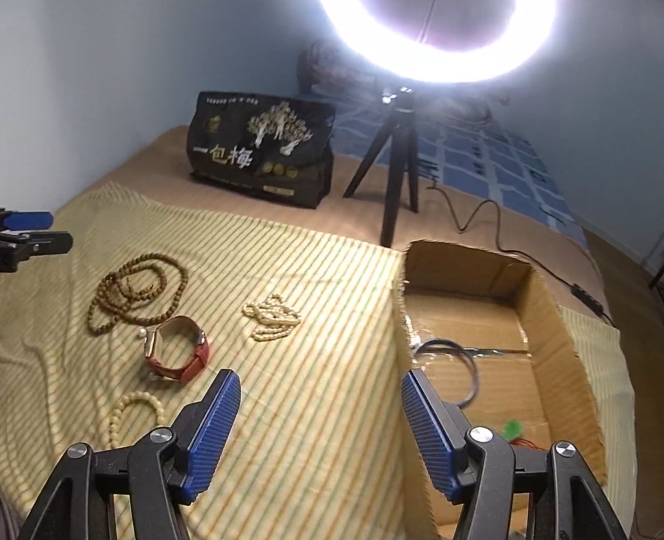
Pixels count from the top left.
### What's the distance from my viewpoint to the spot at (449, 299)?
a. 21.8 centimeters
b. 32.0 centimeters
b.

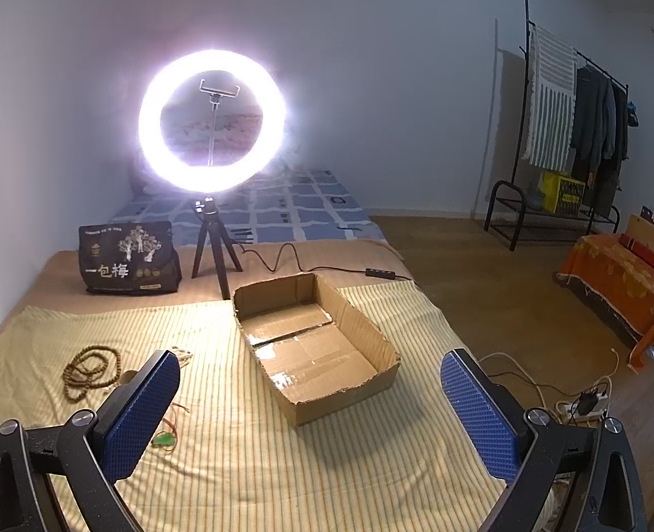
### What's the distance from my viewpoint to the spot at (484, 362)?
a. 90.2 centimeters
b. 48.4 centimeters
a.

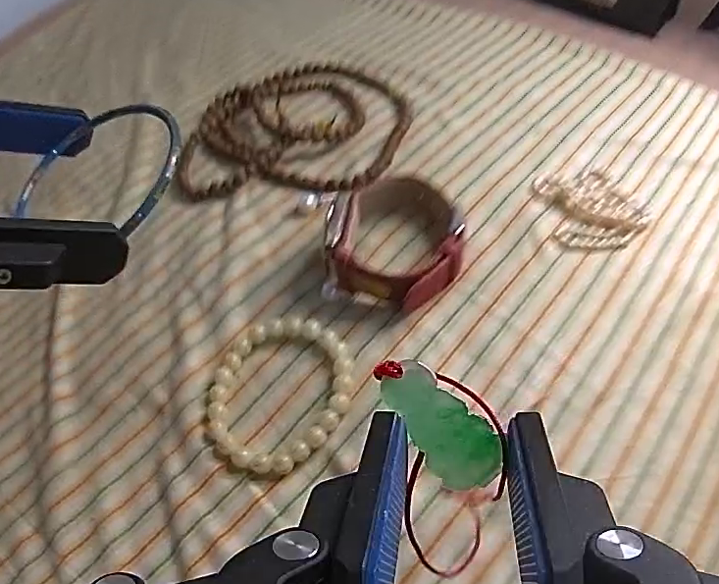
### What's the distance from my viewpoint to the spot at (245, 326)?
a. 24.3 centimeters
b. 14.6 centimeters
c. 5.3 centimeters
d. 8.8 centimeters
a.

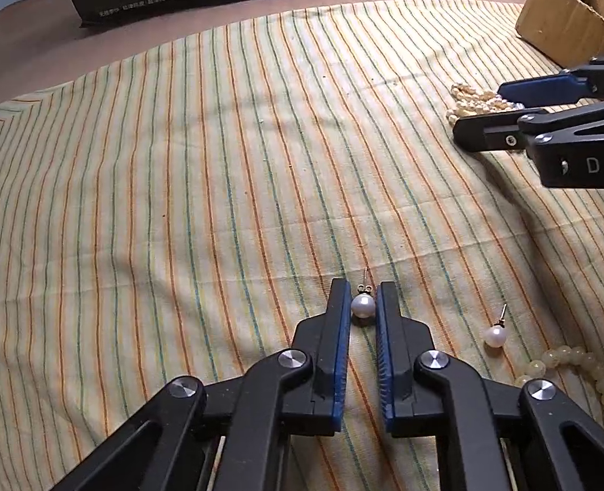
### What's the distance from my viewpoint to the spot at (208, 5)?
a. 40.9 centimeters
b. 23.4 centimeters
b.

